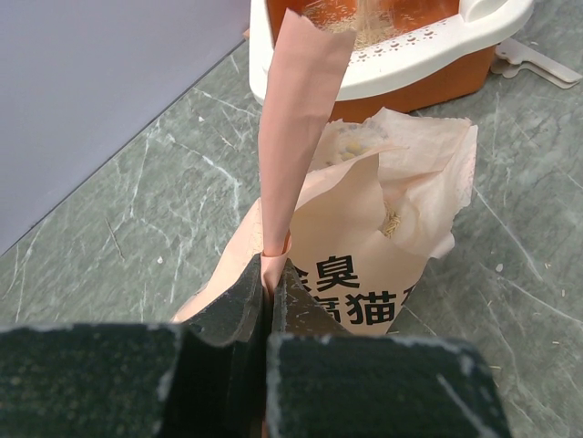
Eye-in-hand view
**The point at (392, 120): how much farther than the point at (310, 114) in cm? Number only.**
11.4

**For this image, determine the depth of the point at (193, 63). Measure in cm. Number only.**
66.0

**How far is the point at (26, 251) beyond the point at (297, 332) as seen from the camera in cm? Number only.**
53.3

